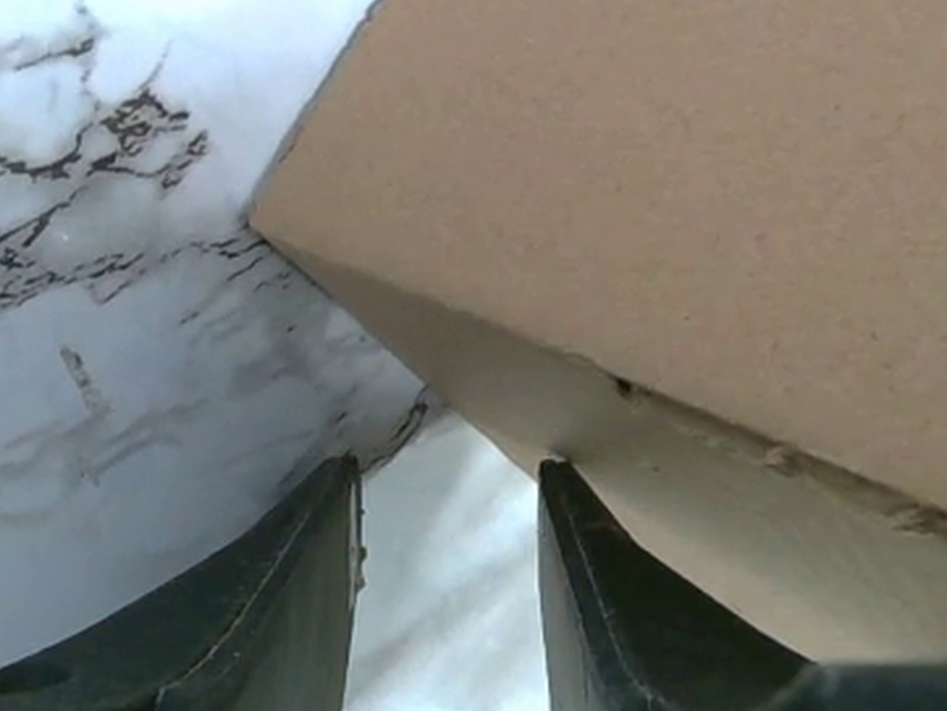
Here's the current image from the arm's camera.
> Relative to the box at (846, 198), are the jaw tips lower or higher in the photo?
lower
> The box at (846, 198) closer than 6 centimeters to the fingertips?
nope
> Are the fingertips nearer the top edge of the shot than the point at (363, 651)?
yep
